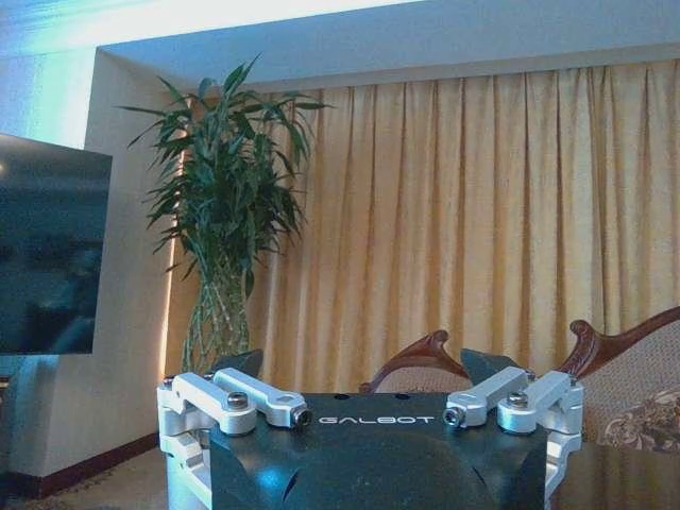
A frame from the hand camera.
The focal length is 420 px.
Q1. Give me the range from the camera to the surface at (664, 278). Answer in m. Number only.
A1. 2.1

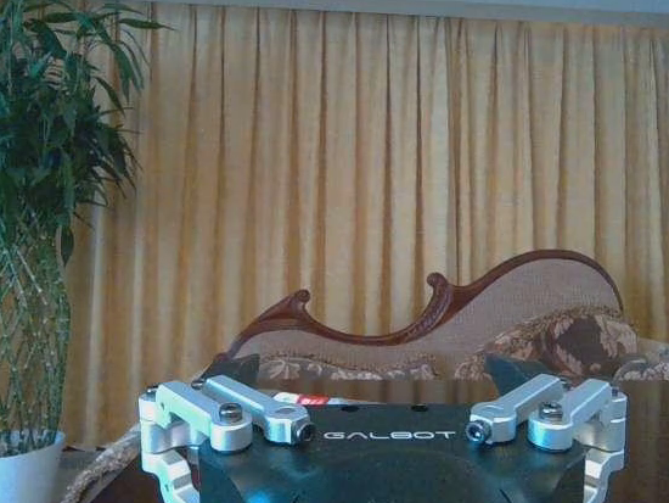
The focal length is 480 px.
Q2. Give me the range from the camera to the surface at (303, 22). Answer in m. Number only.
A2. 2.5

